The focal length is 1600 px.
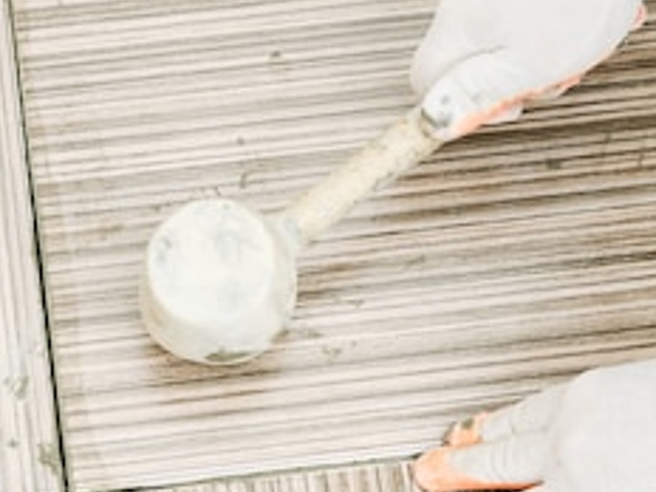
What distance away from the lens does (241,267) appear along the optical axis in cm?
113

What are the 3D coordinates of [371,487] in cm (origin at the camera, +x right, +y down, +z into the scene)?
(3, 19, 126)

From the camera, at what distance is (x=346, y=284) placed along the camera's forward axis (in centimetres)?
128

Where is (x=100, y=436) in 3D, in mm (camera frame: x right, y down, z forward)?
(-177, 148, 1238)

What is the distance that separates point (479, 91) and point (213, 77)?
23cm

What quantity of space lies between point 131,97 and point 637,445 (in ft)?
1.60

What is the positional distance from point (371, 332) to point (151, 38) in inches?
11.8

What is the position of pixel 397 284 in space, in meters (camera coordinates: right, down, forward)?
(0.05, 0.03, 1.28)

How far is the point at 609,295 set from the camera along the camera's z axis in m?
1.30

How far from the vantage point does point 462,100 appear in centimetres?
119

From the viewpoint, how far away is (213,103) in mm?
1295

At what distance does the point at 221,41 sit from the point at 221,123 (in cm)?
7

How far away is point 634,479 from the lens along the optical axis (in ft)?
3.62

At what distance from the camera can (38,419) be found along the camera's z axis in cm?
124

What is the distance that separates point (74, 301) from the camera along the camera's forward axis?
4.12 feet

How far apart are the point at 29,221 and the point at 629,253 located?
0.48m

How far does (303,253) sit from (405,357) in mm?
116

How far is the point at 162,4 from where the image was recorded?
1.31 metres
